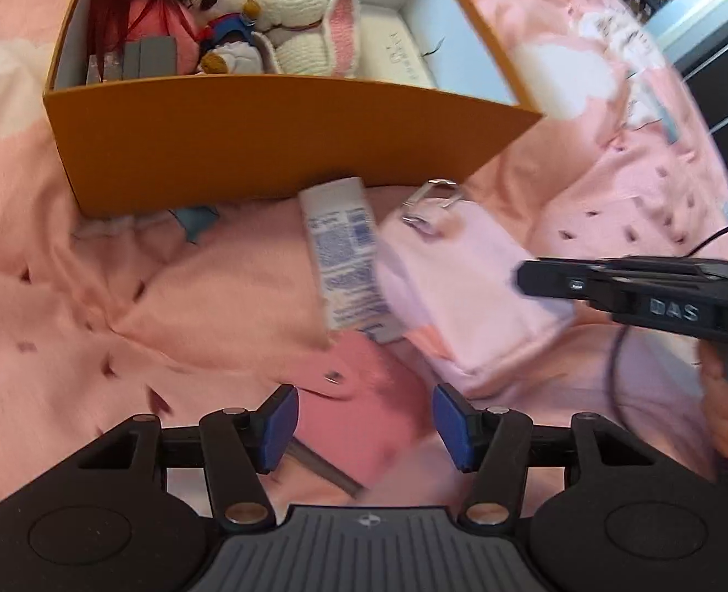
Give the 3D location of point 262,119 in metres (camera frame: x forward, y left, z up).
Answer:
(0.189, 0.051, 0.089)

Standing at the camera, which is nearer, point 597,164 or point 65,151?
point 65,151

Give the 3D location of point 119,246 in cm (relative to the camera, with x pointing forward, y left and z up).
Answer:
(23.0, 15.8, 3.2)

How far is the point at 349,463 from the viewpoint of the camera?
0.732ft

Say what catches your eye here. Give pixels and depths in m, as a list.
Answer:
- orange box (278, 143): 0.216 m
- pink flat case (366, 417): 0.242 m
- white tube (343, 258): 0.271 m

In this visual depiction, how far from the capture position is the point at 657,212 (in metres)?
0.303

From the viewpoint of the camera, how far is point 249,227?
27.0cm

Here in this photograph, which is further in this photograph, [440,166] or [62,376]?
[440,166]

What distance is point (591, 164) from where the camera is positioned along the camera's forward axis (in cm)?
32.9

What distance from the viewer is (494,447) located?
0.081m

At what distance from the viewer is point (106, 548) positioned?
1.75 inches

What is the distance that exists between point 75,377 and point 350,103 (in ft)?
0.609

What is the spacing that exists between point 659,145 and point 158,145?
1.481 ft

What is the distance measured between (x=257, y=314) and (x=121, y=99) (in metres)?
0.151

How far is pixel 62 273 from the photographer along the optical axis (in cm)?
19.5

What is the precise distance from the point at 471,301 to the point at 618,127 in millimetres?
300

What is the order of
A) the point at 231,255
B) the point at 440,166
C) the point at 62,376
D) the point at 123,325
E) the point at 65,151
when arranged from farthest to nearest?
the point at 440,166
the point at 231,255
the point at 123,325
the point at 65,151
the point at 62,376

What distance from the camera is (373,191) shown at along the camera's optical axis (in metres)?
0.300
